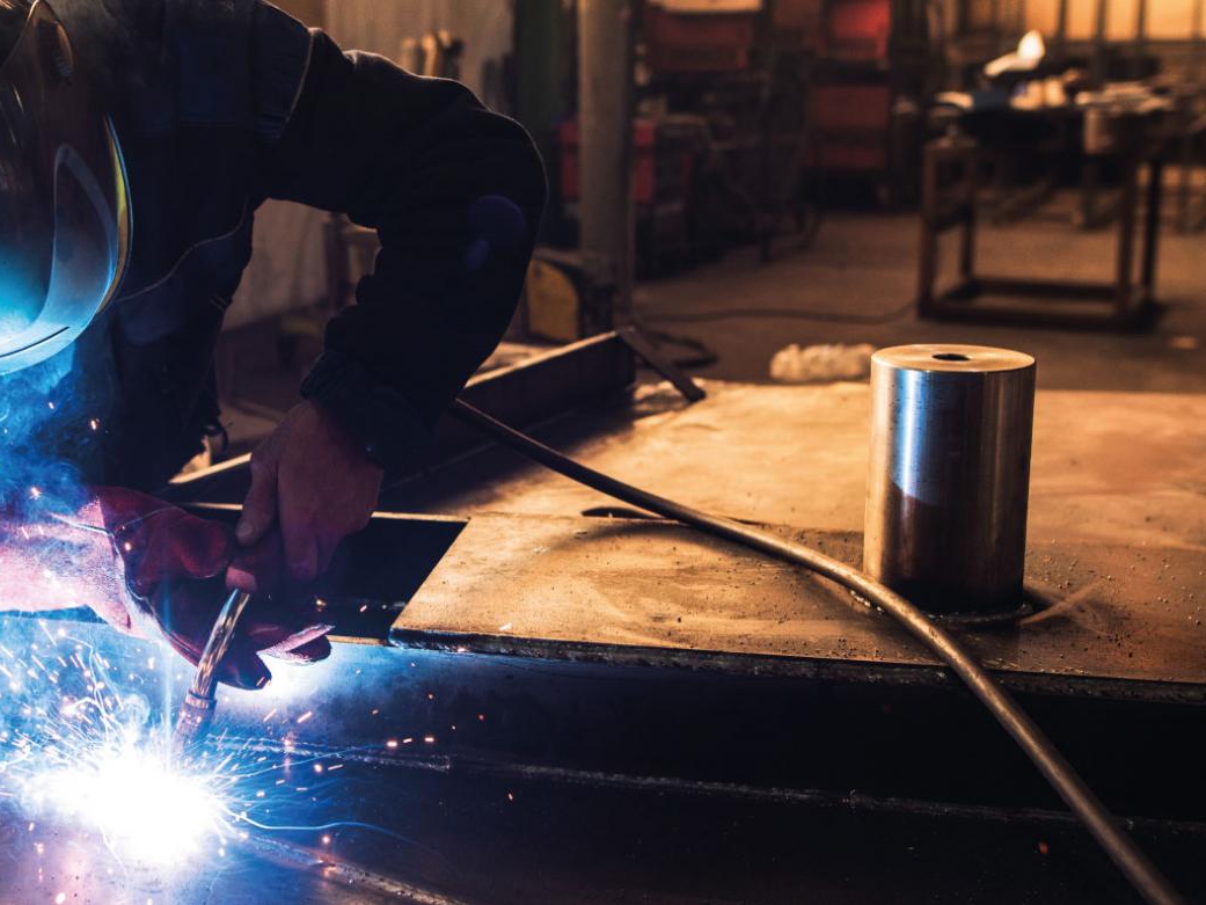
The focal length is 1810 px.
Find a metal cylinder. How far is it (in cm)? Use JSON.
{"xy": [951, 474], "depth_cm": 118.2}
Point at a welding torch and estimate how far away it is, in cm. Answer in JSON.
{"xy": [209, 674], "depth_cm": 122.4}
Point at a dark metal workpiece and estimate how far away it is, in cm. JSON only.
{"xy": [1045, 650], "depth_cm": 113.8}
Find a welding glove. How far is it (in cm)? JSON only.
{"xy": [141, 577], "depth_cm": 128.0}
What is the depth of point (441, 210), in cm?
143.8
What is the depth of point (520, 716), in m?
1.26
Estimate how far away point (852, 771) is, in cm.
121.0
